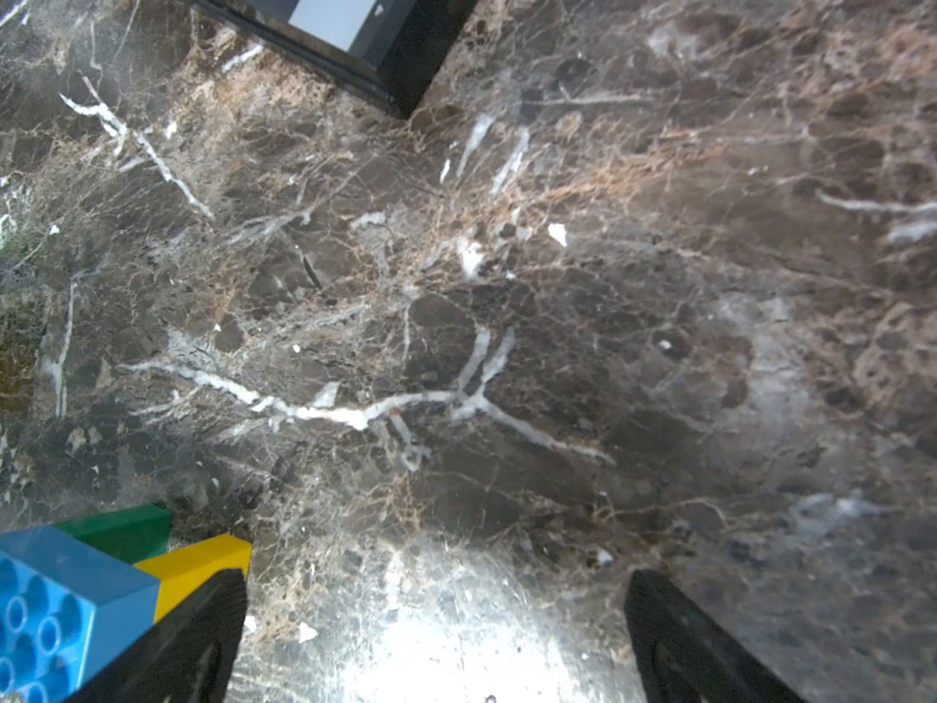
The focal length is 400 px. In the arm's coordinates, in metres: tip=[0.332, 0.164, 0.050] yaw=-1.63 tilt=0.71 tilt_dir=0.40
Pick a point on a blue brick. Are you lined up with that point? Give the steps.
Blue brick: at (65, 604)
Going straight down, the gripper lands at: (478, 543)
Gap right in the picture ≈ -0.105 m
Gap up in the picture ≈ -0.012 m
Picture right, in the arm's axes = (cos(yaw), sin(yaw)) = (cos(-1.63), sin(-1.63)) = (-0.059, -0.998)
Picture up, in the arm's axes = (-sin(yaw), cos(yaw)) = (0.998, -0.059)
Move = gap right × picture right + gap up × picture up = -0.105 × (-0.059, -0.998) + (-0.012) × (0.998, -0.059) = (-0.006, 0.105) m
Target = tip + move = (0.332, 0.164) + (-0.006, 0.105) = (0.326, 0.269) m
Length of the move = √((-0.006)² + 0.105²) = 0.105 m
Lined up (within 0.02 m)? 0.105 ≥ 0.02, so no
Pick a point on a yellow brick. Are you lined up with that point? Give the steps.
Yellow brick: at (187, 567)
Going straight down, the gripper lands at: (478, 543)
Gap right in the picture ≈ -0.099 m
Gap up in the picture ≈ -0.011 m
Picture right, in the arm's axes = (cos(yaw), sin(yaw)) = (cos(-1.63), sin(-1.63)) = (-0.059, -0.998)
Picture up, in the arm's axes = (-sin(yaw), cos(yaw)) = (0.998, -0.059)
Move = gap right × picture right + gap up × picture up = -0.099 × (-0.059, -0.998) + (-0.011) × (0.998, -0.059) = (-0.005, 0.099) m
Target = tip + move = (0.332, 0.164) + (-0.005, 0.099) = (0.327, 0.263) m
Length of the move = √((-0.005)² + 0.099²) = 0.099 m
Lined up (within 0.02 m)? 0.099 ≥ 0.02, so no
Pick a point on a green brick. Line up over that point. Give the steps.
Green brick: at (128, 533)
Going straight down, the gripper lands at: (478, 543)
Gap right in the picture ≈ -0.144 m
Gap up in the picture ≈ -0.006 m (measured in the arm's xy plane; from this camera angle, the point appears above the landing spot)
Picture right, in the arm's axes = (cos(yaw), sin(yaw)) = (cos(-1.63), sin(-1.63)) = (-0.059, -0.998)
Picture up, in the arm's axes = (-sin(yaw), cos(yaw)) = (0.998, -0.059)
Move = gap right × picture right + gap up × picture up = -0.144 × (-0.059, -0.998) + (-0.006) × (0.998, -0.059) = (0.003, 0.144) m
Target = tip + move = (0.332, 0.164) + (0.003, 0.144) = (0.335, 0.308) m
Length of the move = √(0.003² + 0.144²) = 0.144 m
Lined up already (within 0.02 m)? 0.144 ≥ 0.02, so no
